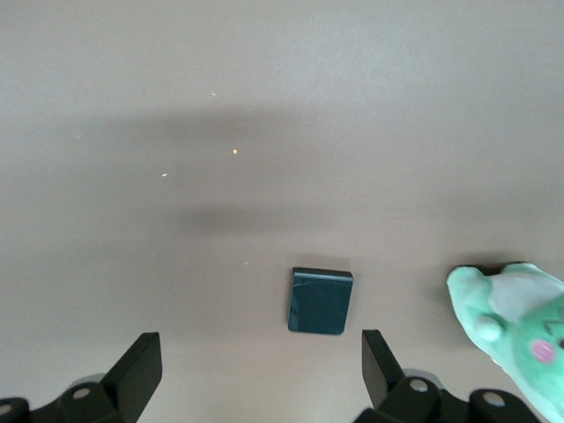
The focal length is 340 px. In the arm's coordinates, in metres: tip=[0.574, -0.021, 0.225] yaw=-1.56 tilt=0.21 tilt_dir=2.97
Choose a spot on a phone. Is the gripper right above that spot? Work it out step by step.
Phone: at (320, 302)
Going straight down, the gripper lands at: (279, 201)
Gap right in the picture ≈ 0.047 m
Gap up in the picture ≈ -0.124 m
Picture right, in the arm's axes = (cos(yaw), sin(yaw)) = (cos(-1.56), sin(-1.56)) = (0.011, -1.000)
Picture up, in the arm's axes = (-sin(yaw), cos(yaw)) = (1.000, 0.011)
Move = gap right · picture right + gap up · picture up = 0.047 · (0.011, -1.000) + (-0.124) · (1.000, 0.011) = (-0.123, -0.048) m
Goal = tip + move = (0.574, -0.021) + (-0.123, -0.048) = (0.451, -0.069) m
Length of the move = √((-0.123)² + (-0.048)²) = 0.132 m
Lined up (within 0.02 m)? 0.132 ≥ 0.02, so no
